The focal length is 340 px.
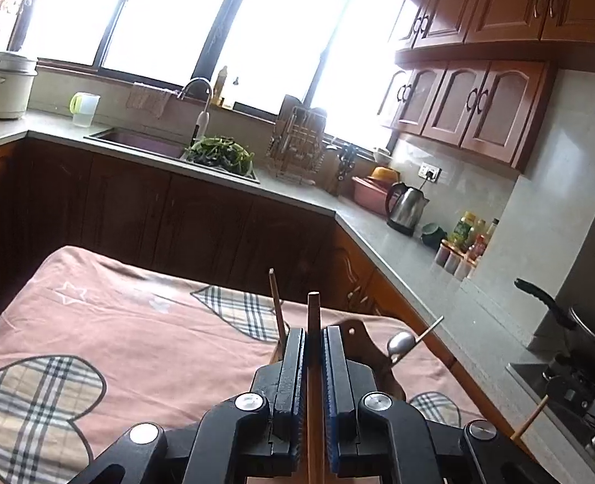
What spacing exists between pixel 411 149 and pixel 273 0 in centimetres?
128.0

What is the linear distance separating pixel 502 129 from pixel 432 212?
27.89 inches

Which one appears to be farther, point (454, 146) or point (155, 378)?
point (454, 146)

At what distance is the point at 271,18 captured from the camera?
1756mm

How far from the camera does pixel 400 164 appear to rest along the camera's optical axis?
6.835 feet

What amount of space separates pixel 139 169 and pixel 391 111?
1.342 metres

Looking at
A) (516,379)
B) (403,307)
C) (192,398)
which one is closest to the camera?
(192,398)

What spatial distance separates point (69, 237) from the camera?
4.114 ft

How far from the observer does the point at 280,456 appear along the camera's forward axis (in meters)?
0.065

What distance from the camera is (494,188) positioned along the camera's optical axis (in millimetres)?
1324

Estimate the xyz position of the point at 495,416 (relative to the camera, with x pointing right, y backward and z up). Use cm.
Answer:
(38.7, -52.7, -34.1)

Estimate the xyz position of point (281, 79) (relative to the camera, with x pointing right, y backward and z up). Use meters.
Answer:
(-0.104, -1.914, 0.987)

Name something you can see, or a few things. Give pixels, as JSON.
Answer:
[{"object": "wooden chopstick", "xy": [314, 467]}]

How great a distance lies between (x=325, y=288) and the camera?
1392mm

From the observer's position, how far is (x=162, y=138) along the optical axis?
167.5cm

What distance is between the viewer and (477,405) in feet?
1.914

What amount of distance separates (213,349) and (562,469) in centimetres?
62.9
